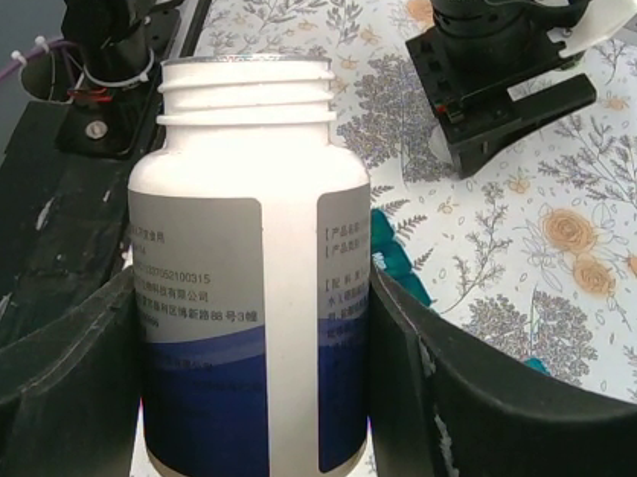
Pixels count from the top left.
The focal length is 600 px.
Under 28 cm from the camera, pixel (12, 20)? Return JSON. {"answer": false}
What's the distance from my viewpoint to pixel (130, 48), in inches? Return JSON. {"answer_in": 19.2}
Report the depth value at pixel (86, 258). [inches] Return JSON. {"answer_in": 17.6}
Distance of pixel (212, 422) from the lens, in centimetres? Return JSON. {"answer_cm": 11.2}
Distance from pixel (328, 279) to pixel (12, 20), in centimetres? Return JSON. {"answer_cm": 62.0}
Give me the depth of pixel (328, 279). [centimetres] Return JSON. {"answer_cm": 11.1}
